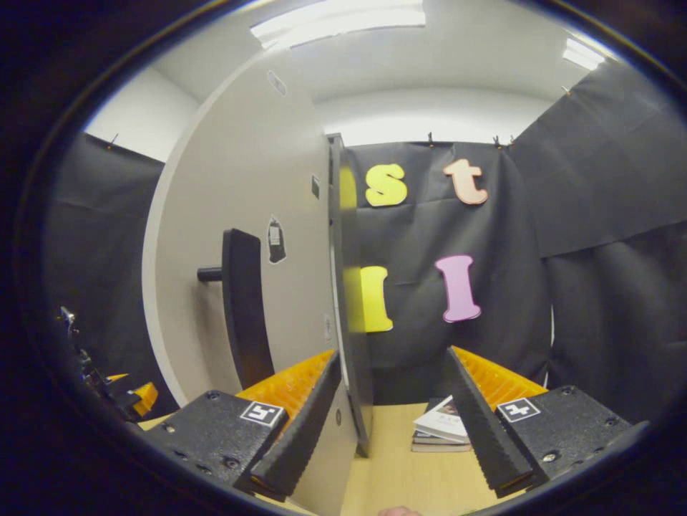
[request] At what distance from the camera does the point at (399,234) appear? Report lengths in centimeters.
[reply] 92.0
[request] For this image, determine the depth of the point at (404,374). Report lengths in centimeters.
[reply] 80.7
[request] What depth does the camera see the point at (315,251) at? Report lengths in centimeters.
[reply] 37.3
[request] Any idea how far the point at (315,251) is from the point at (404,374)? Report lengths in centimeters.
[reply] 76.1
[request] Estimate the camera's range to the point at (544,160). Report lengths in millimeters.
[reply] 543
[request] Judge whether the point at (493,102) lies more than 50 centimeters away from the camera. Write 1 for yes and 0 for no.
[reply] 1
